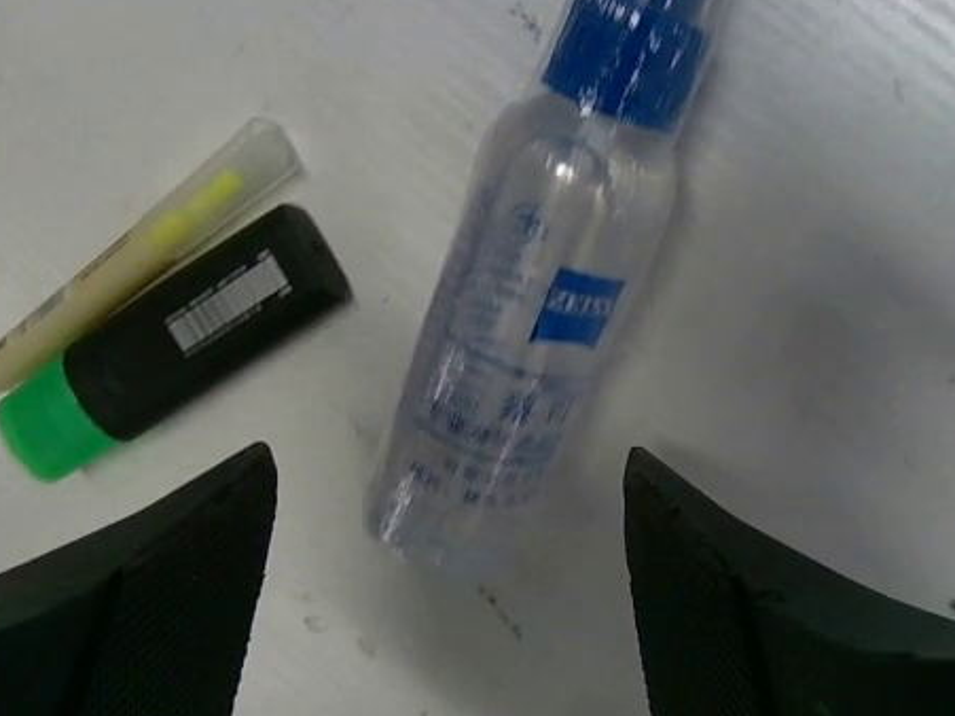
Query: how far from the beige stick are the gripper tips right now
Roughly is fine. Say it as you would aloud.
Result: Nine centimetres
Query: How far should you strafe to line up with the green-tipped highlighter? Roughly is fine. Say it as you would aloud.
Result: Seven centimetres left
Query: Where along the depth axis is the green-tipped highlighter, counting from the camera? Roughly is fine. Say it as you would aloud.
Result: Nineteen centimetres
